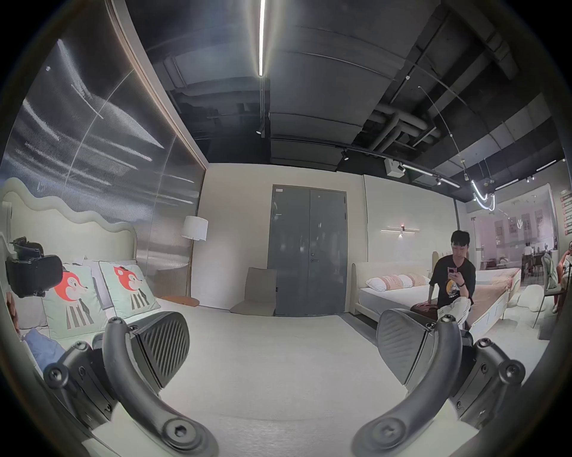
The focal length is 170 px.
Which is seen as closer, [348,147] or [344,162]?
[348,147]

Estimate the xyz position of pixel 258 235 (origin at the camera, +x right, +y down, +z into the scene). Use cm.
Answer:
(-47.8, 10.2, 289.2)

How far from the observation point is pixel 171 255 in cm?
204.2

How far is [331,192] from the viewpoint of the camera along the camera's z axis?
10.356ft

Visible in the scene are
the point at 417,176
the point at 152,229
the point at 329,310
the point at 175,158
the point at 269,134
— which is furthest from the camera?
the point at 417,176

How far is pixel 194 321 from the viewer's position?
910 millimetres

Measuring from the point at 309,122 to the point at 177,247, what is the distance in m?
2.634

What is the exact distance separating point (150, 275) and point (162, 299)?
0.633 meters

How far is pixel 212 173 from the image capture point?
304.8cm

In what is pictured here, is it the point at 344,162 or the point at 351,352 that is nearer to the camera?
the point at 351,352

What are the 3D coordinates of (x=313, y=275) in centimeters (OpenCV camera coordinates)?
(47.2, 79.9, 286.0)

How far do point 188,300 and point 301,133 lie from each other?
2717mm

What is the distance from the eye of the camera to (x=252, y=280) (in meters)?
1.970

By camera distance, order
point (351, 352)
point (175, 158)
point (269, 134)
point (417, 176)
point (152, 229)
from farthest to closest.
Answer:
point (417, 176), point (269, 134), point (175, 158), point (152, 229), point (351, 352)

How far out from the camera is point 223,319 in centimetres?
104.2

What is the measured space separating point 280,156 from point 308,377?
312.0 centimetres

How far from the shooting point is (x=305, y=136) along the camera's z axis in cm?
232.2

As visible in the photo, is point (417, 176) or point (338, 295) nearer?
point (338, 295)

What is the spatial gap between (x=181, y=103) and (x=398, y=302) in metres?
4.781

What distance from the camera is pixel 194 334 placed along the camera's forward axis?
2.398 feet

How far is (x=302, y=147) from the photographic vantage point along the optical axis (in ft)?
8.538

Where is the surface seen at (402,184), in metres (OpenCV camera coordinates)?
(2.803, -1.095, 3.354)

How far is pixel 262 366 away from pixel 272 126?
2.605 meters
